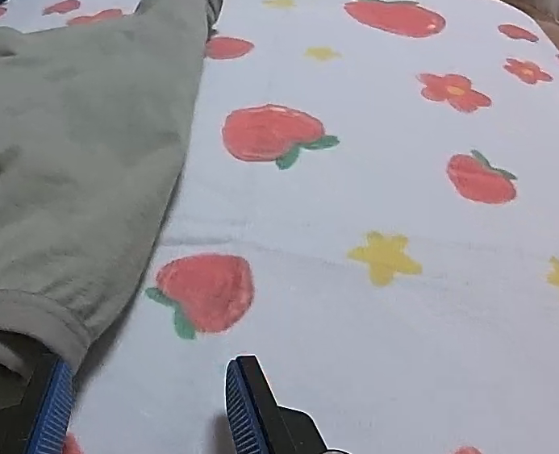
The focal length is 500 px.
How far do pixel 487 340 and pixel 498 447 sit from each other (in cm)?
3.4

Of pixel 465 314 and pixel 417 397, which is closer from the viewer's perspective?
pixel 417 397

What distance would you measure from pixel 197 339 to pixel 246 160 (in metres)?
0.084

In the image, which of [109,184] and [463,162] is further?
[463,162]

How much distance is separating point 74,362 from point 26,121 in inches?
5.19

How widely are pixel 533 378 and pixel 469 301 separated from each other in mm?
33

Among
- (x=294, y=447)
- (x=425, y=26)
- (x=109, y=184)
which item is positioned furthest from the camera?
(x=425, y=26)

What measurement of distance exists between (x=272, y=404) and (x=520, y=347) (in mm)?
91

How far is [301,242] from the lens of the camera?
17.1 cm

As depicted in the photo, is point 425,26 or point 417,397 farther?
point 425,26

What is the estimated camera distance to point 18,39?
275mm

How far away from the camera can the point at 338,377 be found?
0.446ft

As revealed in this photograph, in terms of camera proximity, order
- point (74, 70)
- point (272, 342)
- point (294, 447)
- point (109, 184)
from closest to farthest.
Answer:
point (294, 447), point (272, 342), point (109, 184), point (74, 70)

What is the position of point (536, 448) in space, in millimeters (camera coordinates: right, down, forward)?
(76, 59, 119)

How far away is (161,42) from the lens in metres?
0.262

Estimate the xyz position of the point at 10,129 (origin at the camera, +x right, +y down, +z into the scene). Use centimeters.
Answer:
(-11.8, -4.5, 20.0)

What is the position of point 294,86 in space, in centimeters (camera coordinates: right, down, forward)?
(0.9, -7.0, 24.8)

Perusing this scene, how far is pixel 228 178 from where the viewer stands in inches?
7.65

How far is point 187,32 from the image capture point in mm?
270

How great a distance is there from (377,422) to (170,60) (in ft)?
0.664

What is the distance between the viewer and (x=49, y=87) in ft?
0.757

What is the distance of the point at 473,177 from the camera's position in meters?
0.201

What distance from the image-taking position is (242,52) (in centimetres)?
27.9
